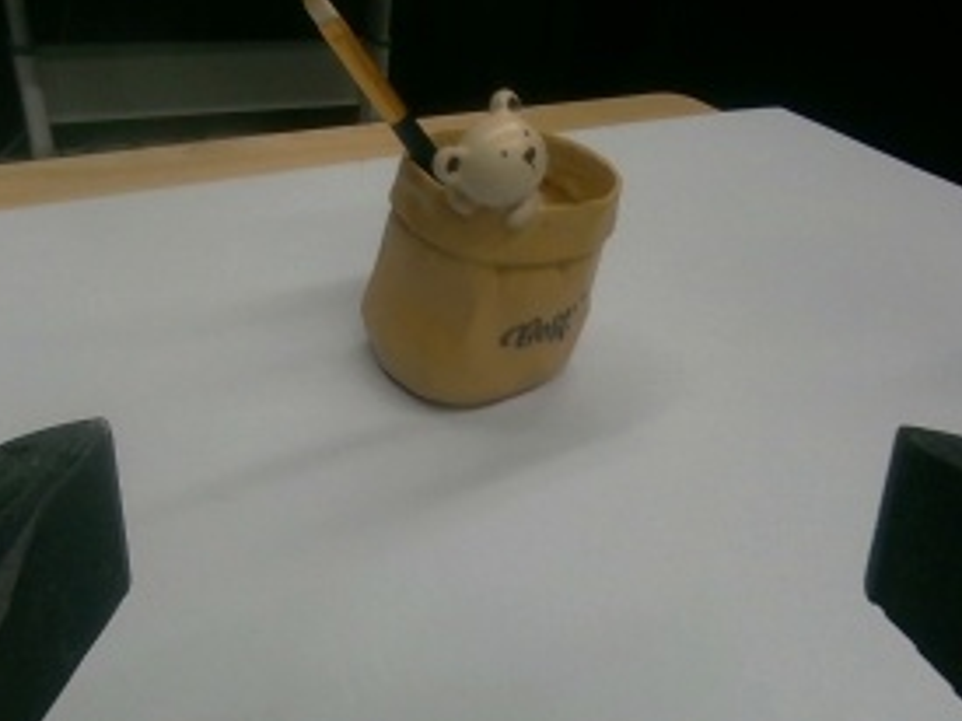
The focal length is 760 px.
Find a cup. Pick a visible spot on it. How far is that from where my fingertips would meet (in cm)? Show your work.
Where the fingertips would meet: at (486, 461), depth ≈ 11.4 cm
Cup: at (477, 281), depth ≈ 24.1 cm
Forward = object depth - fingertip depth = 24.1 - 11.4 = 12.7 cm
Right of the fingertips ≈ 0.8 cm
Down from the fingertips ≈ -4.9 cm
Total distance = √(forward² + right² + down²) = √(12.7² + 0.8² + (-4.9)²) = 13.6 cm
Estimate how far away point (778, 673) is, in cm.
20.7
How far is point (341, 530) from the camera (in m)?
0.226
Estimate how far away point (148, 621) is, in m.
0.195
